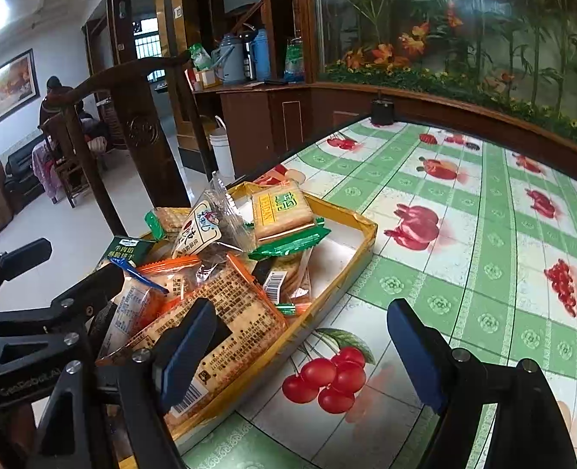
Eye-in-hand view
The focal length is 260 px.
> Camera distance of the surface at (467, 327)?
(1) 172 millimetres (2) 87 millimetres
1
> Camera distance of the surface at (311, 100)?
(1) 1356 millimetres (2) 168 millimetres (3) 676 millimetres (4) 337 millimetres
1
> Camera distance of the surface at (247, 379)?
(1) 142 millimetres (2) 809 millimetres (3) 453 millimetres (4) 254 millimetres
1
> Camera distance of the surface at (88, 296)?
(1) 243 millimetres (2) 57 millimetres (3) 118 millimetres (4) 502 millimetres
3
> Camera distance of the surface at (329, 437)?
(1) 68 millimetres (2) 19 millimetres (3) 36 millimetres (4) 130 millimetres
4
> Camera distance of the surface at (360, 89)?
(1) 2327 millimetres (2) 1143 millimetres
2
